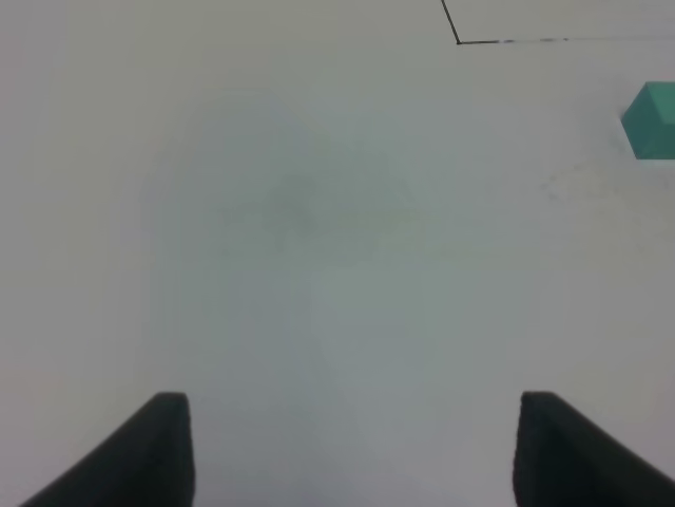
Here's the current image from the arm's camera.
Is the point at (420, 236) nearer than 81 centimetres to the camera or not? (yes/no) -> Yes.
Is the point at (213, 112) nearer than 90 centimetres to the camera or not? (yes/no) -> Yes.
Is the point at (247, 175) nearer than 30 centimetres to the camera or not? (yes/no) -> No.
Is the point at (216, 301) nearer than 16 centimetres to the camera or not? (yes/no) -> No.
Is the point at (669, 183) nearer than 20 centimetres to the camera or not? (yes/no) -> No.
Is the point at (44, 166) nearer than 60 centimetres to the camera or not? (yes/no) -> Yes.
